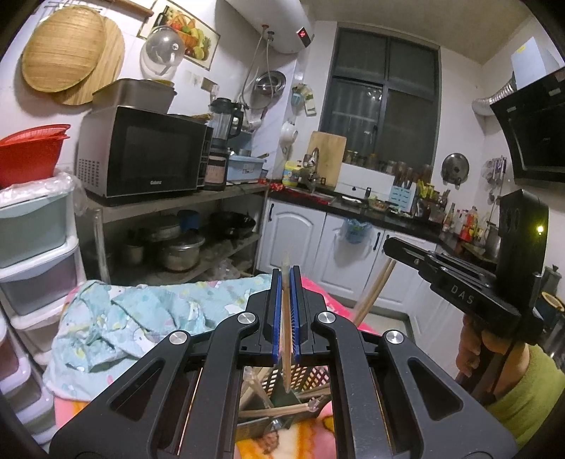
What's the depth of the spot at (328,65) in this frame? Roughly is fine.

166 centimetres

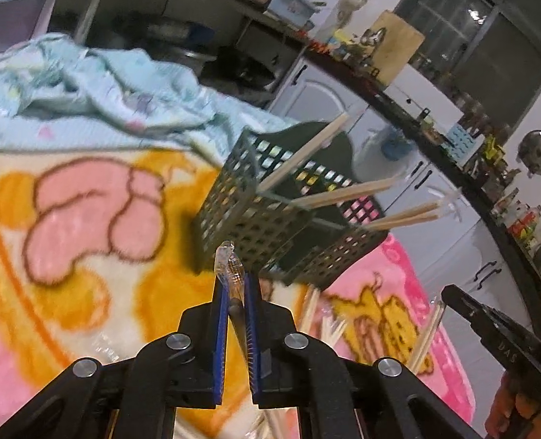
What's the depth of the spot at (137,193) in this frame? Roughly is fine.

29 centimetres

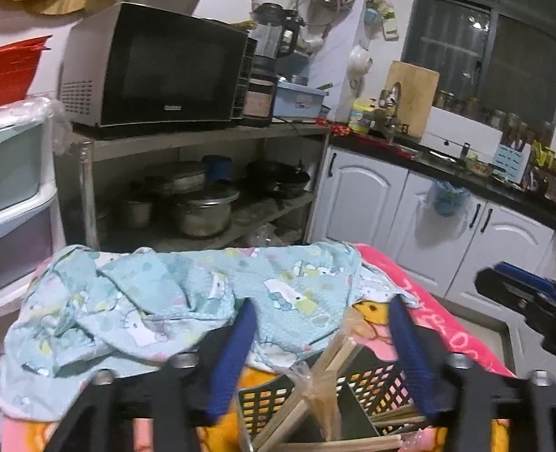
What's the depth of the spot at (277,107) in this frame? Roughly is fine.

105 centimetres

